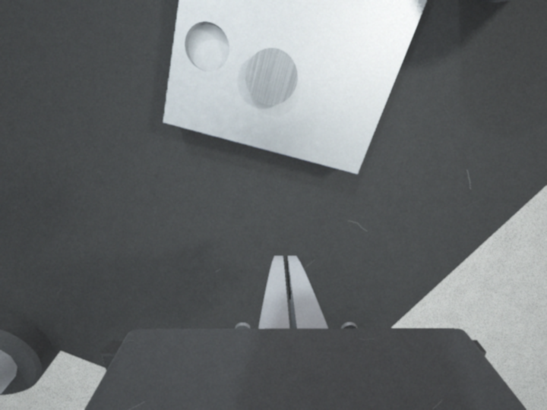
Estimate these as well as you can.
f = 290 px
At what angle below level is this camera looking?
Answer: About 67 degrees
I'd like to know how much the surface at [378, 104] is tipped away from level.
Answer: About 0 degrees
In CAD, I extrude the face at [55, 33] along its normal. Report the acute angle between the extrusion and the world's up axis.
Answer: About 0 degrees
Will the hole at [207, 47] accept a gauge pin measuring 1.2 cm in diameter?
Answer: Yep
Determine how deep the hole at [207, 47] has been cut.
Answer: About 0.9 cm
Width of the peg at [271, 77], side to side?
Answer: About 3.0 cm
